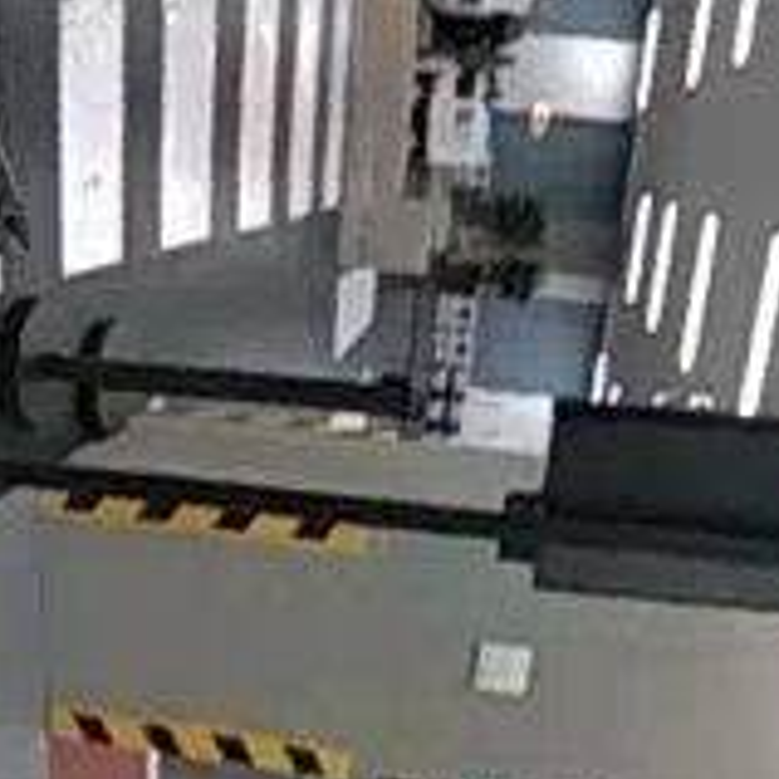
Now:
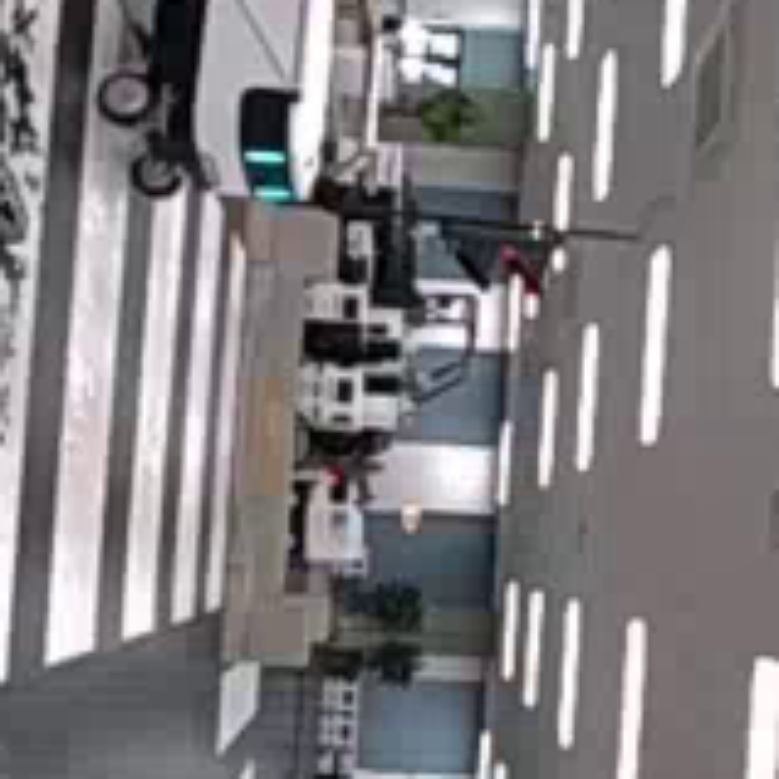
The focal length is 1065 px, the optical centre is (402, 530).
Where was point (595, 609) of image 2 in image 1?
[734, 223]
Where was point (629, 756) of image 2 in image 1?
[754, 381]
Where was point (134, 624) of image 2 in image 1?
[250, 215]
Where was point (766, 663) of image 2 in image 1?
out of view
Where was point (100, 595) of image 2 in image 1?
[214, 180]
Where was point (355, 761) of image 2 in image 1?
[469, 379]
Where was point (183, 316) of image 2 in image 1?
out of view
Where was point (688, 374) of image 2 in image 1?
out of view
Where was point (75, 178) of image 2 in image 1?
out of view
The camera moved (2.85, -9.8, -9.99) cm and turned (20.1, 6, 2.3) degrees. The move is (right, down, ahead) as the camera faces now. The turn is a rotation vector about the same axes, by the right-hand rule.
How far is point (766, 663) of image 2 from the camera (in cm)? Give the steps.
Match in image 1: out of view, so can't triangulate
Depth by eye: about 449.5 cm
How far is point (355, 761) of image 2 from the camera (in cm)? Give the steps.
Match in image 1: (469, 379)
Lens distortion: small
Corrected for the turn = (469, 379) rotated by (-20.1, -6, -2.3) degrees = (358, 757)
Shift in y = 757 - 761 = -4 px, too small to triangulate
Depth by eye: about 1307.3 cm
